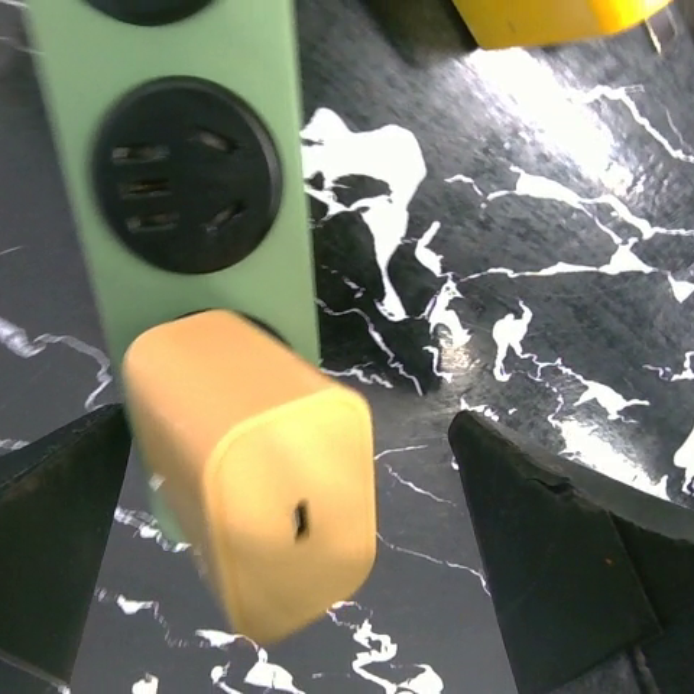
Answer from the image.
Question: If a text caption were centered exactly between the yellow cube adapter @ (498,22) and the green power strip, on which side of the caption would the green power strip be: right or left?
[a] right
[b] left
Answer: [b]

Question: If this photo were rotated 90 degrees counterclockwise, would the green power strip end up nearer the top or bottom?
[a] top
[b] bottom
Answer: [b]

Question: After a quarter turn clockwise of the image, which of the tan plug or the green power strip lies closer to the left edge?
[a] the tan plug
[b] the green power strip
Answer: [a]

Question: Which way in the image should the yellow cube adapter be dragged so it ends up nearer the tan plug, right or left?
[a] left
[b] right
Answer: [a]

